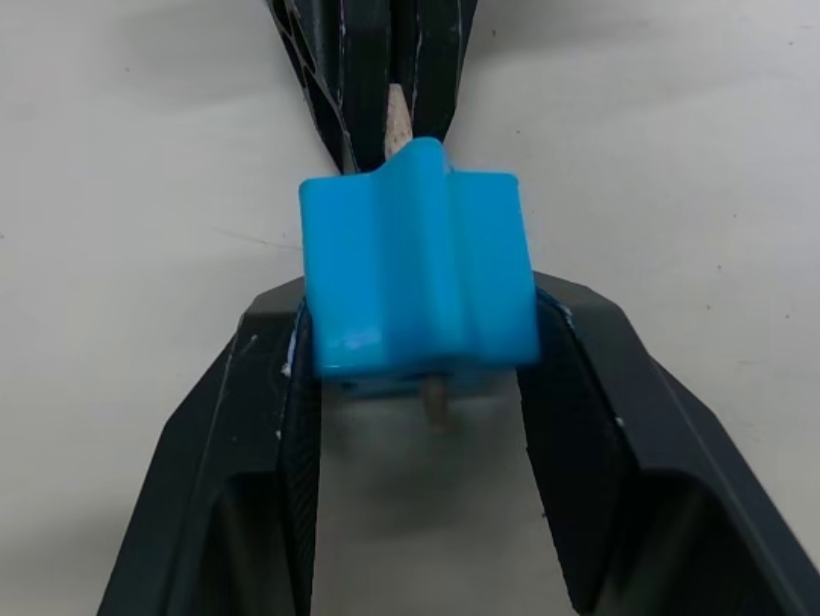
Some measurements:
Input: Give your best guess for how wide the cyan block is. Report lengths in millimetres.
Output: 30 millimetres
